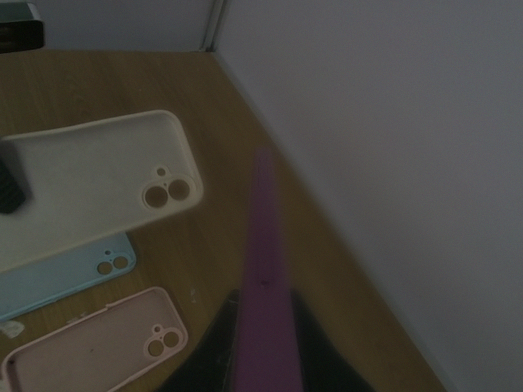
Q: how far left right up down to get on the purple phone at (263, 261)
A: 0.0 cm to the left, 2.0 cm up
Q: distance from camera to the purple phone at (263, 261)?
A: approximately 8.3 cm
